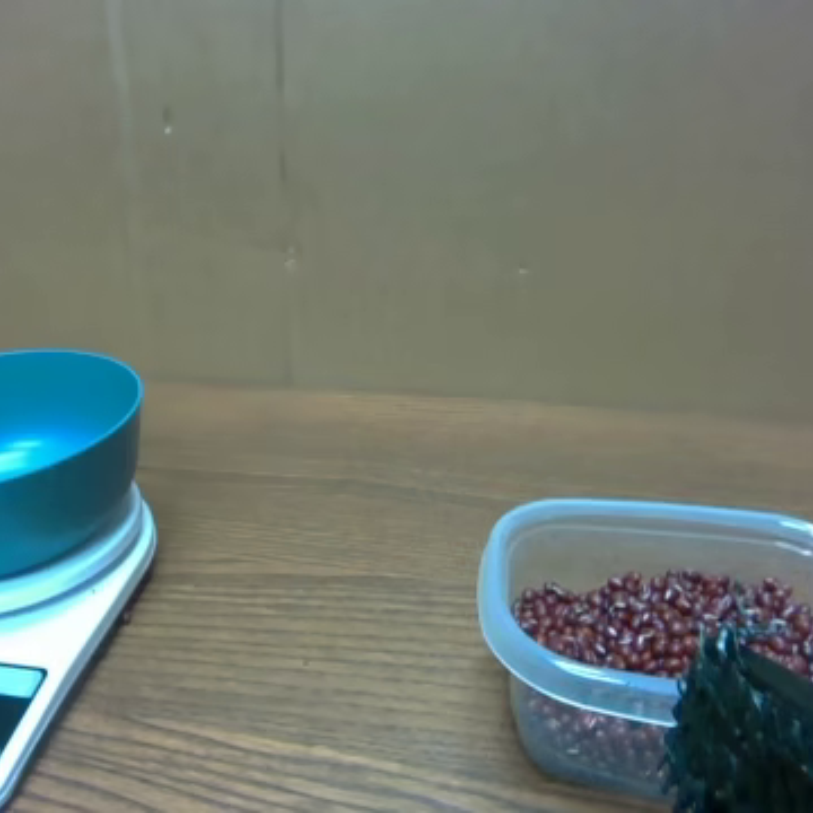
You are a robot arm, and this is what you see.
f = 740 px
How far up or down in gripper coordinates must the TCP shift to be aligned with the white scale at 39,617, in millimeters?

down: 167 millimeters

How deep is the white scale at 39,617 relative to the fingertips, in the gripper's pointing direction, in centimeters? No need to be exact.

20 centimeters

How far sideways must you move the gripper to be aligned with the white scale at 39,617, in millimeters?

left: 142 millimeters

